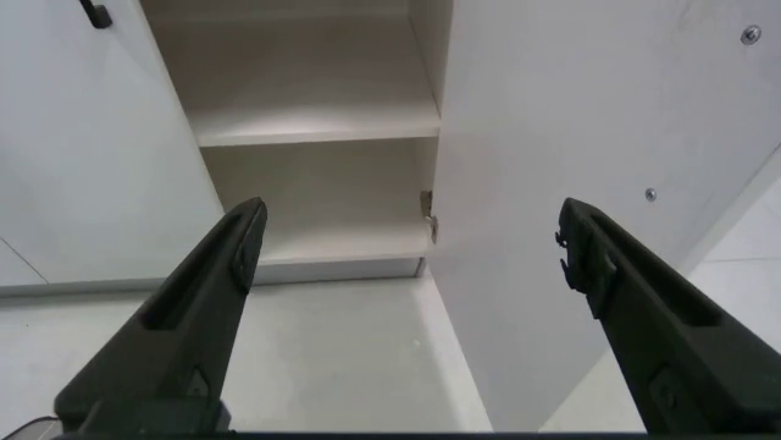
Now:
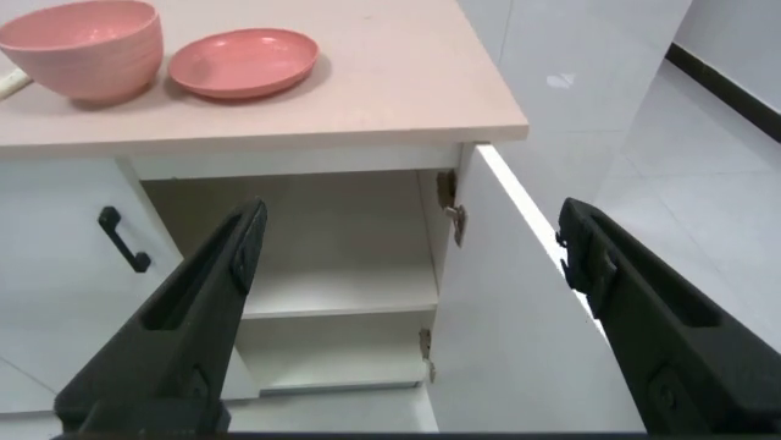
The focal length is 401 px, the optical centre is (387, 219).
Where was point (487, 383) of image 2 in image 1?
[499, 122]
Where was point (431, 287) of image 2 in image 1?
[432, 114]
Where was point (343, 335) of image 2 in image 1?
[338, 214]
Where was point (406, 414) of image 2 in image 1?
[408, 299]
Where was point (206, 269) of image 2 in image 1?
on the gripper
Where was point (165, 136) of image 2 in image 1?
out of view
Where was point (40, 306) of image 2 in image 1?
out of view
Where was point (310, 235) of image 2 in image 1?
[301, 82]
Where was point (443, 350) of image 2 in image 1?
[447, 176]
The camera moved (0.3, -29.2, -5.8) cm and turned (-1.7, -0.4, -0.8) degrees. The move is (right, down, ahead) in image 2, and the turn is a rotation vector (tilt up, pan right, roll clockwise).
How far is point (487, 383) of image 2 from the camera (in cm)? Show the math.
Same point in image 1: (499, 122)
Lens distortion: small
With the camera's turn undone = (499, 122) rotated by (1.7, 0.4, 0.8) degrees = (504, 111)
Parallax in y = 111 - 383 = -272 px
Pixels from centre = 111 - 219 = -108 px
Depth = (focal length * move down - pixels from centre * move ahead) / parallax = (401 * (-29.2) - (-108) * (-5.8)) / (-272) = (-11709.2 - 626.4) / (-272) = -12335.6 / (-272) = 45.4 cm
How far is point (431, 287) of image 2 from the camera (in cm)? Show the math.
Same point in image 1: (432, 114)
Lens distortion: small
With the camera's turn undone = (432, 114) rotated by (1.7, 0.4, 0.8) degrees = (437, 102)
Parallax in y = 102 - 287 = -185 px
Pixels from centre = 102 - 219 = -117 px
Depth = (focal length * move down - pixels from centre * move ahead) / parallax = (401 * (-29.2) - (-117) * (-5.8)) / (-185) = (-11709.2 - 678.6) / (-185) = -12387.8 / (-185) = 67.0 cm
